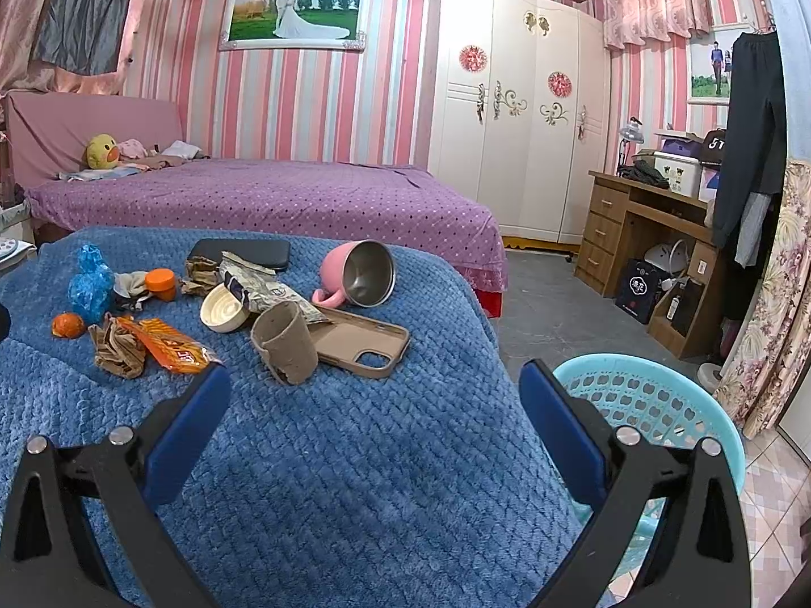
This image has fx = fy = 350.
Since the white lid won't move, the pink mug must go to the left in the image to meet it.
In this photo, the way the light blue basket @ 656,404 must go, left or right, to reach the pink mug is left.
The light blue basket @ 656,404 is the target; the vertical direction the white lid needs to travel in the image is down.
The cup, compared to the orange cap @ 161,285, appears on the right side in the image.
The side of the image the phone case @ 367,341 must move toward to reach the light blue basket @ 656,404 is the right.
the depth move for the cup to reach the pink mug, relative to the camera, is farther
